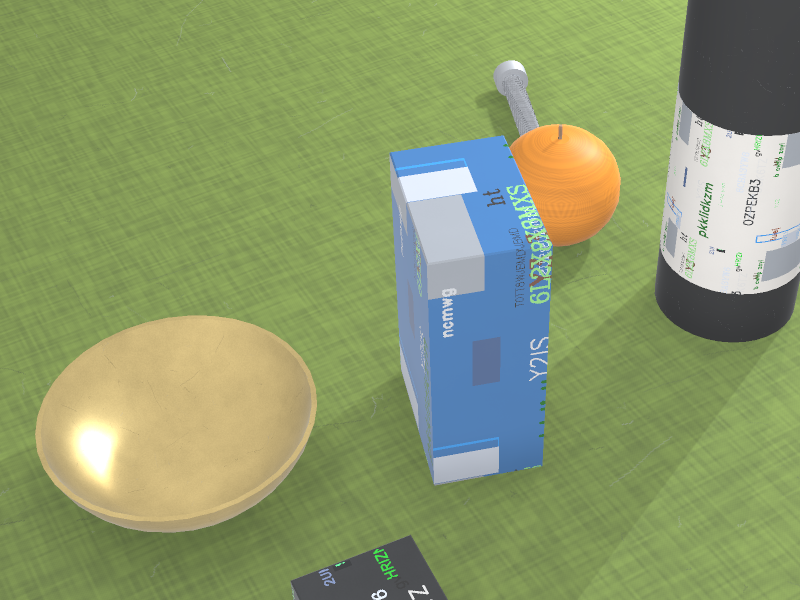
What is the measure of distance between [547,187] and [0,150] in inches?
16.78

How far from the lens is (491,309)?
0.683 meters

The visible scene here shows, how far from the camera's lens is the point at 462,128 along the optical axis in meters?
1.021

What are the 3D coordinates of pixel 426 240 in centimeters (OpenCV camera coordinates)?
(1.3, -2.9, 66.8)

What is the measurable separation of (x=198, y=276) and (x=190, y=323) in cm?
10.4

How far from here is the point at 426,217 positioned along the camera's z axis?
681 mm

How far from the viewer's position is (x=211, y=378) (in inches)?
31.99

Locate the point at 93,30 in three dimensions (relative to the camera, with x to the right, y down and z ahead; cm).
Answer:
(-25.8, -22.7, 114.7)

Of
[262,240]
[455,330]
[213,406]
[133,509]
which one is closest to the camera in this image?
[455,330]

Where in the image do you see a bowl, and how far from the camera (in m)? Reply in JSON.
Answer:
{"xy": [177, 422], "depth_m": 0.803}

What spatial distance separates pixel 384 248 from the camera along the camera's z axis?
3.021 feet

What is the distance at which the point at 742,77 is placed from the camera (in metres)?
0.718

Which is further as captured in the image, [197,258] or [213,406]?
[197,258]

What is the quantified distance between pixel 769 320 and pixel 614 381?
0.343 feet

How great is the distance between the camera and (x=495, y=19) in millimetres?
1135

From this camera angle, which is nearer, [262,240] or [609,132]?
[262,240]

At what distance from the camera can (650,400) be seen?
0.807 metres

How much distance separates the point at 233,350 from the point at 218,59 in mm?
376
